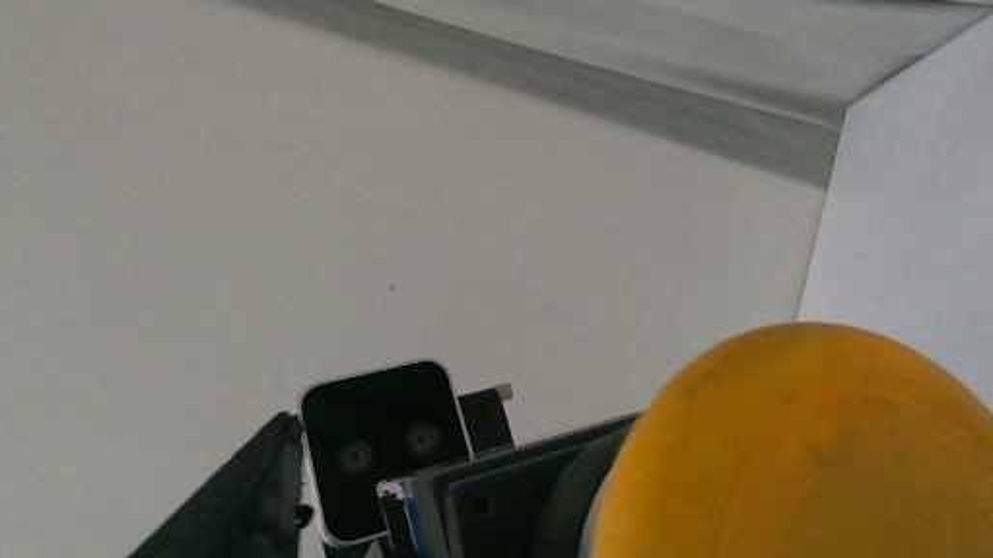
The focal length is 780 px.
Operator: Please report the left/right offset of the yellow cap at (826, 525) from the gripper. I need it in mm. No need to be exact.
Robot: right: 18 millimetres
Operator: Checking: how far is the yellow cap at (826, 525) from my camera right now? I need it in mm. No need to be exact.
Robot: ~58 millimetres
